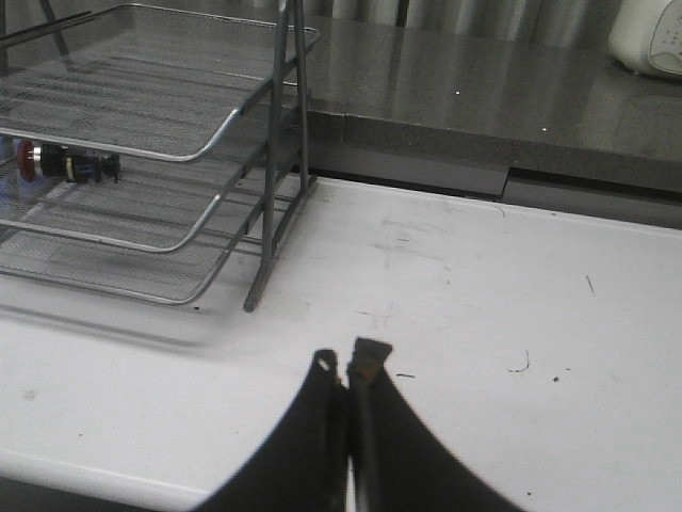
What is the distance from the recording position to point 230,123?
1.329ft

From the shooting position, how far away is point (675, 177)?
0.642 meters

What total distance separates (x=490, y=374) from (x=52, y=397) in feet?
1.132

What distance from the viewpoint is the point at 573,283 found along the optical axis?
0.569 metres

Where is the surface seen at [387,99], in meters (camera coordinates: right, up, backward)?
(0.069, 0.201, -0.735)

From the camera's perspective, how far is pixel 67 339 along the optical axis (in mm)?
440

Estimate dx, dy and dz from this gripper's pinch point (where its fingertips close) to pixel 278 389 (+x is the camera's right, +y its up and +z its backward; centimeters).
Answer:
(-5.0, -8.4, -29.9)

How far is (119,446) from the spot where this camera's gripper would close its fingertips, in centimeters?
30.9

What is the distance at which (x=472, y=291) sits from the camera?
1.781ft

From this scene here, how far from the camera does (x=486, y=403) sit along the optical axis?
0.421 meters

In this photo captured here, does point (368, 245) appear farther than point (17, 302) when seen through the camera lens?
Yes

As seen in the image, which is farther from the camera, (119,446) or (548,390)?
(548,390)

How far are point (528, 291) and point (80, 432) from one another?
42.7 centimetres

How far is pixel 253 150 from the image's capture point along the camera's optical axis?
19.44 inches

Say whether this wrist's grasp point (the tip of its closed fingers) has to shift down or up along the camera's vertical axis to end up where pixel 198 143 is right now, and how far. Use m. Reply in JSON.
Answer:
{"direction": "up", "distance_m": 0.110}

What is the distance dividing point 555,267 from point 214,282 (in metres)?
0.373

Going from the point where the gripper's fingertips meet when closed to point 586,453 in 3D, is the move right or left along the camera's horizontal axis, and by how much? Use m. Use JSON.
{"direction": "right", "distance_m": 0.180}

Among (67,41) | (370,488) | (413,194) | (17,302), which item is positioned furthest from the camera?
(413,194)

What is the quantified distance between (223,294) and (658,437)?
383 millimetres

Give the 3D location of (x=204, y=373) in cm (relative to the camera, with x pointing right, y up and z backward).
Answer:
(-10.7, -10.4, -42.2)

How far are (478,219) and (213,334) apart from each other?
37.3 centimetres

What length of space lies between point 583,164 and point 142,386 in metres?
0.556

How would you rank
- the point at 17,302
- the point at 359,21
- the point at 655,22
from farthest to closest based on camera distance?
the point at 359,21 → the point at 655,22 → the point at 17,302

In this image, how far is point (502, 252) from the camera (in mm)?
608

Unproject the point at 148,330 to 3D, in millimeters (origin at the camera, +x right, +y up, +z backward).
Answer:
(-164, -75, -458)

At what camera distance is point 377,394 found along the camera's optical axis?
9.0cm

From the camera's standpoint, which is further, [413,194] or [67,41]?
[413,194]
